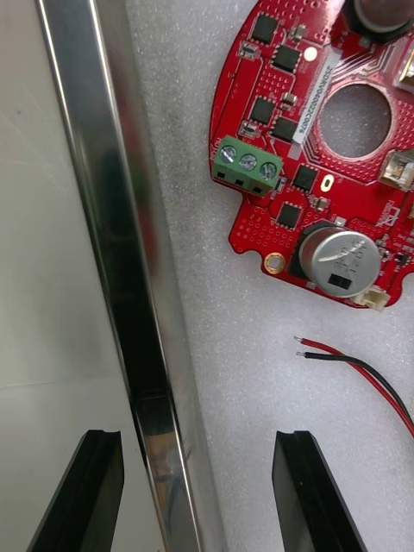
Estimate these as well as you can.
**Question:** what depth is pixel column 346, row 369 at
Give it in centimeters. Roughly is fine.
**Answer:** 12 cm

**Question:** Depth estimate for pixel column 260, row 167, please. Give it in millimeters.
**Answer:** 84 mm

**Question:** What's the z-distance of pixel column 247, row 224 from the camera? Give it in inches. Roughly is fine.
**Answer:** 4 in

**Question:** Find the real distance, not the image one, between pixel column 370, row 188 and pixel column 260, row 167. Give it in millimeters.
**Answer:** 31 mm

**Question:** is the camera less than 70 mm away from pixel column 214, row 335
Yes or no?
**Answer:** No

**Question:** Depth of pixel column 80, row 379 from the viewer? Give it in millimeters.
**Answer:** 122 mm

